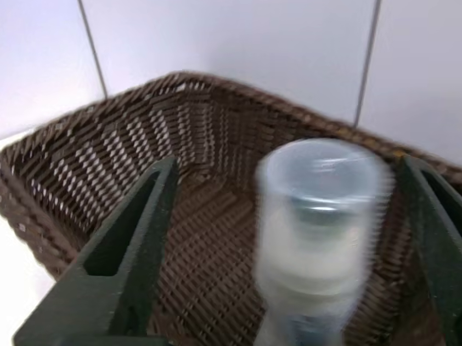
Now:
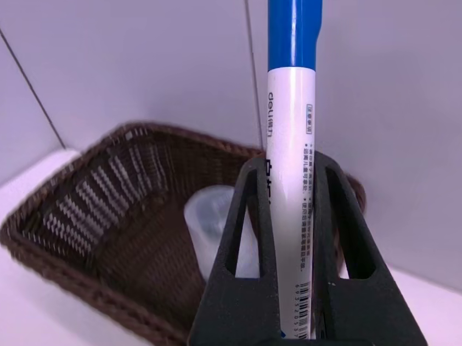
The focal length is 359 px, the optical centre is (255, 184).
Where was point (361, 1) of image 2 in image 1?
out of view
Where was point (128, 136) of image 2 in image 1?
[180, 88]
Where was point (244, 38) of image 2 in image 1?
out of view
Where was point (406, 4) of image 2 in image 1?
out of view
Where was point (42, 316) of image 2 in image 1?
[22, 286]
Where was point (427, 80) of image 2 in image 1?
out of view
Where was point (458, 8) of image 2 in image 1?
out of view
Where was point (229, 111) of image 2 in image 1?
[321, 64]
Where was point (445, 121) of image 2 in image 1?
out of view
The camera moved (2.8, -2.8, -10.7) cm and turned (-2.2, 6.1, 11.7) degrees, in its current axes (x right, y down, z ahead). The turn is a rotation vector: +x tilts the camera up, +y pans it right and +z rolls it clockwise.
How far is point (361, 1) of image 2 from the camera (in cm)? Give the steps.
Match in image 1: out of view, so can't triangulate
Estimated depth ≈ 23.7 cm
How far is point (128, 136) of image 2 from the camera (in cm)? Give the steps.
Match in image 1: (180, 88)
Lens distortion: small
Corrected for the turn = (180, 88) rotated by (2.2, -6.1, -11.7) degrees = (118, 92)
Parallax in y = 92 - 136 = -44 px
Pixels from centre = 92 - 184 = -92 px
Depth = (focal length · move down - pixels from centre · move ahead) / parallax = (359 · (-2.8) - (-92) · (-10.7)) / (-44) = (-1005.2 - 984.4) / (-44) = -1989.6 / (-44) = 45.2 cm
